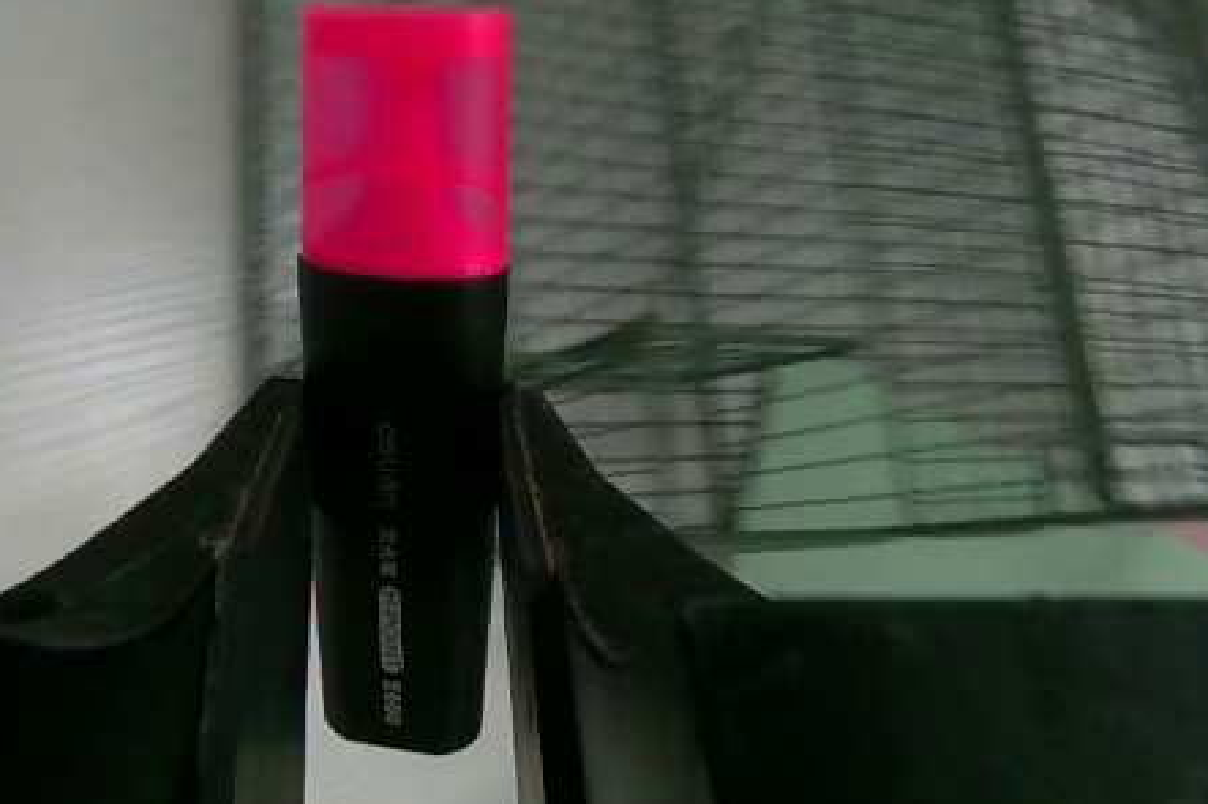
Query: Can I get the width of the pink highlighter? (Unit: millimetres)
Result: 24 millimeters.
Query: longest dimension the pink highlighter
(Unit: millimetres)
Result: 93 millimeters.
